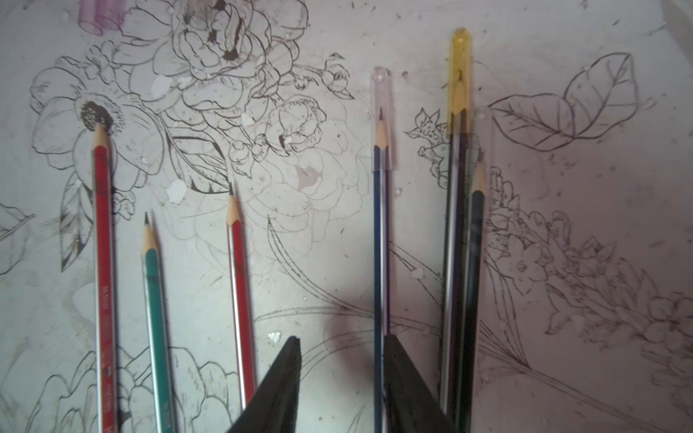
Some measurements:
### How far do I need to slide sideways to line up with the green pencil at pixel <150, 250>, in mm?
98 millimeters to the left, approximately.

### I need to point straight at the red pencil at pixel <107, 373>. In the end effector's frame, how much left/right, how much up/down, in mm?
You'd move 119 millimeters to the left and 35 millimeters down.

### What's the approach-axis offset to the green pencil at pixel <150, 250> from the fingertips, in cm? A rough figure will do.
4 centimeters more.

